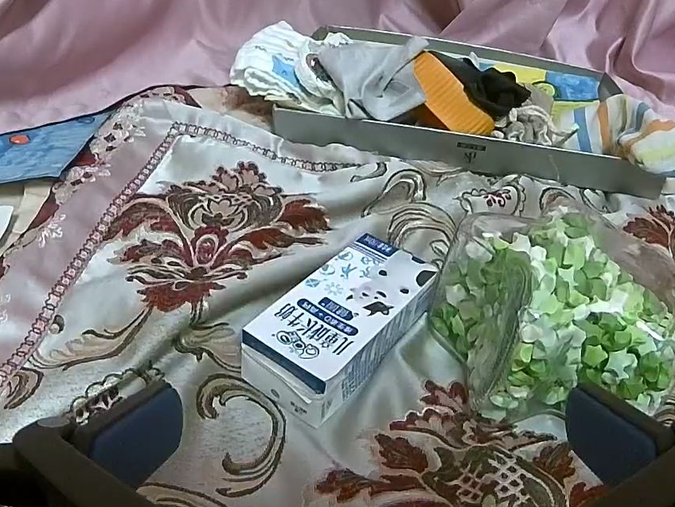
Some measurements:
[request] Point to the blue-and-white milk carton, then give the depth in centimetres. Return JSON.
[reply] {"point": [338, 324], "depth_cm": 29}
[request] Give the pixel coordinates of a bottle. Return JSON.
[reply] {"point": null}
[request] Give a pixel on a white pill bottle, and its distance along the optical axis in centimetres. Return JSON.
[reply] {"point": null, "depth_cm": null}
